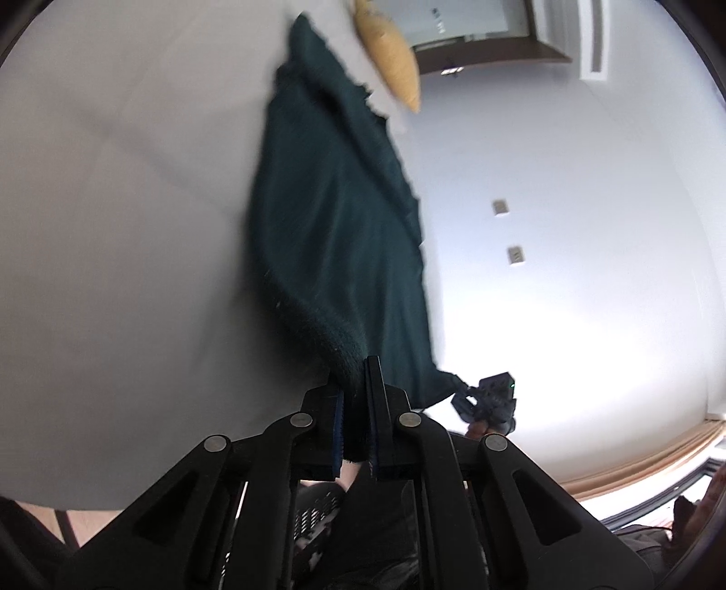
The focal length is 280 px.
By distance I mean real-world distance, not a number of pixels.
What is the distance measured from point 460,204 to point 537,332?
1.007m

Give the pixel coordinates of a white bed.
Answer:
(114,204)

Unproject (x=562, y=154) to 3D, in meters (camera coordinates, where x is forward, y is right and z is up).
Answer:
(1.548, 1.566, 1.099)

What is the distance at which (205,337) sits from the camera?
120 millimetres

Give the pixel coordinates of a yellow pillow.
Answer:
(390, 50)

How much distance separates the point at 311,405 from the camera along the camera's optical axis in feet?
0.295

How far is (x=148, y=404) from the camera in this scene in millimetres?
84

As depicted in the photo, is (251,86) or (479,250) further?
(479,250)

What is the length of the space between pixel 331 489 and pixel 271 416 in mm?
368

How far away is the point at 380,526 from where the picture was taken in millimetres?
337

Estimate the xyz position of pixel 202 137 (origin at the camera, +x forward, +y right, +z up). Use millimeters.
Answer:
(124, -91, 91)

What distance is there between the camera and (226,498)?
0.051m

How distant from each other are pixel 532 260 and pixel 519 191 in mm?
508

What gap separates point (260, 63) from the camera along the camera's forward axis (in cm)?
17.3

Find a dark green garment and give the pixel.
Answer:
(331, 227)

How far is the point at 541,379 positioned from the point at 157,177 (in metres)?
1.961

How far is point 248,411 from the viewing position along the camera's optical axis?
13.7 cm

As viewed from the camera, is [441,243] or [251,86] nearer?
[251,86]

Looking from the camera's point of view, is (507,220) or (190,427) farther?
(507,220)

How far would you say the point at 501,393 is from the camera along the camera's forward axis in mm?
524
